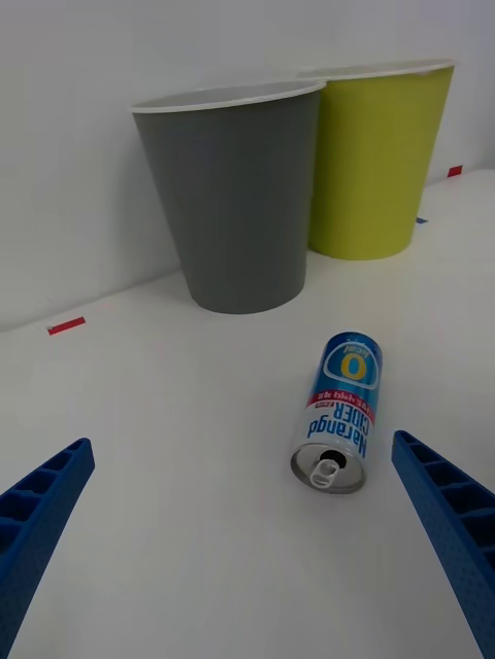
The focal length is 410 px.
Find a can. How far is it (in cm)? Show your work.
Pixel: (341, 409)
Endpoints: (307, 403), (375, 421)
Size in pixels = √((375 − 307)² + (421 − 403)²) = 70 px
Real size ≈ 5.0 cm
Depth = focal length × real size / size in pixels = 410 × 5.0 / 70 = 29.3 cm
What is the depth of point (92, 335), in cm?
49.4
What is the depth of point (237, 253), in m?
0.443
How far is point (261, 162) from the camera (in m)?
0.383
